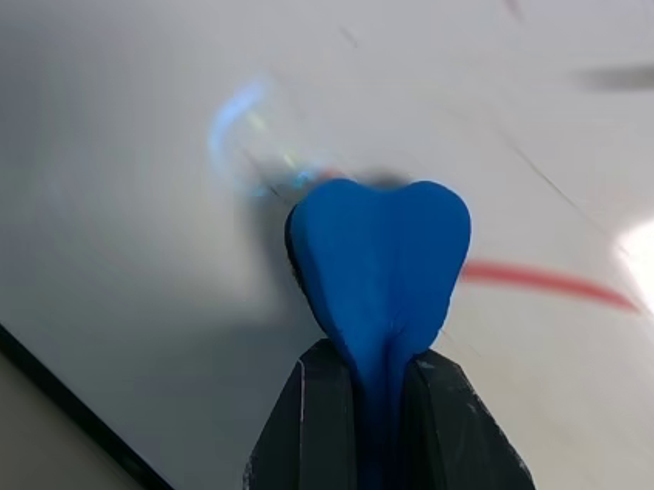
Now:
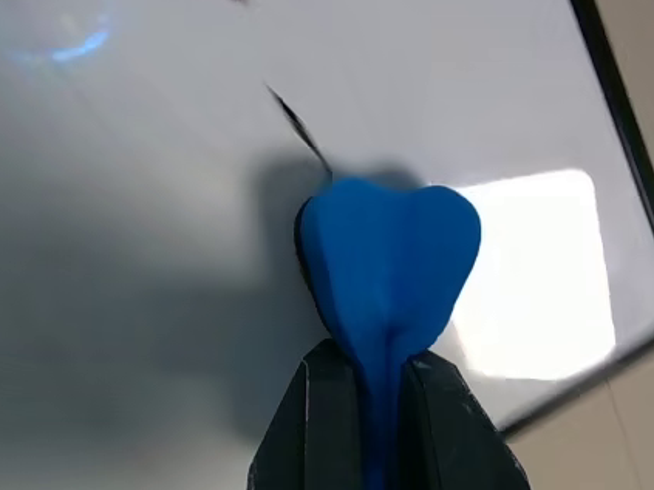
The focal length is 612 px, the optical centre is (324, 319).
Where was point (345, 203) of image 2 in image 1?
moved
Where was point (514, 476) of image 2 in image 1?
on the gripper
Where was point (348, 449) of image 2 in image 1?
on the gripper
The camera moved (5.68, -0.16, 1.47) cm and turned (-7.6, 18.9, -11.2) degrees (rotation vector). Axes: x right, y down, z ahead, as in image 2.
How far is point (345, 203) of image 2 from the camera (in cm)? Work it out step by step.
Same point in image 1: it moved, so can't triangulate
Estimated depth: about 11.9 cm
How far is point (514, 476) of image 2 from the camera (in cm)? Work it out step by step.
Same point in image 1: it moves with the camera, so can't triangulate
Estimated depth: about 8.6 cm
